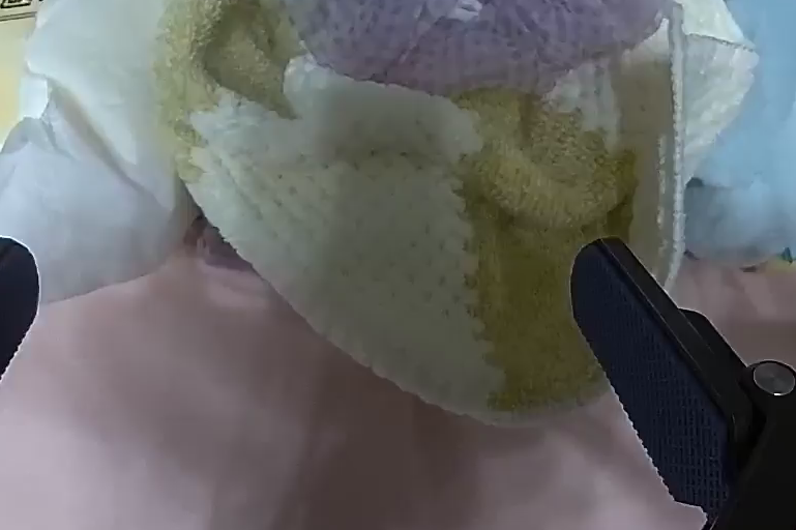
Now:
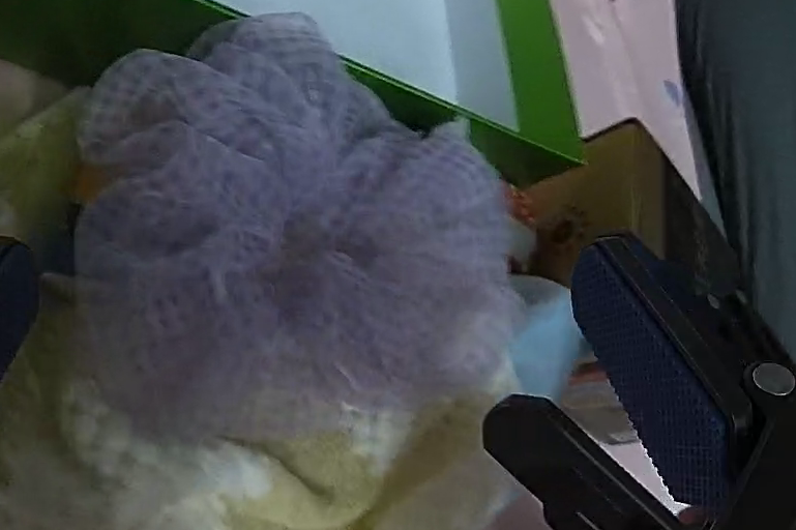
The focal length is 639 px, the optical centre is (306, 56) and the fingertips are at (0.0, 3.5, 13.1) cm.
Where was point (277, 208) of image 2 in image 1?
out of view
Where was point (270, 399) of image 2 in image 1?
[471, 52]
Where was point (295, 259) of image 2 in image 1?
out of view
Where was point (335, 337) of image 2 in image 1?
out of view
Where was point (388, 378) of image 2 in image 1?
[579, 14]
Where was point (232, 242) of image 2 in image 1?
out of view
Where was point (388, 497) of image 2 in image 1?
[630, 176]
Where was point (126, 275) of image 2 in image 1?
out of view
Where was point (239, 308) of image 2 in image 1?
out of view
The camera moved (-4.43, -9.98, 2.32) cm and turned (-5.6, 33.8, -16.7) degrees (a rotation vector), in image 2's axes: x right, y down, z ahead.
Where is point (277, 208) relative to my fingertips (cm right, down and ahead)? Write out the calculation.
Same point in image 1: out of view, so can't triangulate
Estimated depth ~ 14.2 cm
Right of the camera = (x - centre x) * depth / focal length = (277 - 306) * 14.2 / 639 = -0.6 cm
Down from the camera = (y - centre y) * depth / focal length = (208 - 56) * 14.2 / 639 = 3.4 cm
From the fingertips = (right, down, depth) - fingertips = (-0.6, 3.4, 14.2) - (0.0, 3.5, 13.1) = (-0.6, -0.1, 1.1) cm
Would the fingertips close on that exact spot? maybe
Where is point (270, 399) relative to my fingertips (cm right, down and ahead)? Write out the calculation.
Same point in image 1: (471, 52)
Lens distortion: too large to triangulate
Estimated depth ~ 12.9 cm
Right of the camera ~ -0.8 cm
Down from the camera ~ 7.7 cm
From the fingertips = (right, down, depth) - fingertips = (-0.8, 7.7, 12.9) - (0.0, 3.5, 13.1) = (-0.8, 4.2, -0.2) cm
Would the fingertips close on that exact spot? no
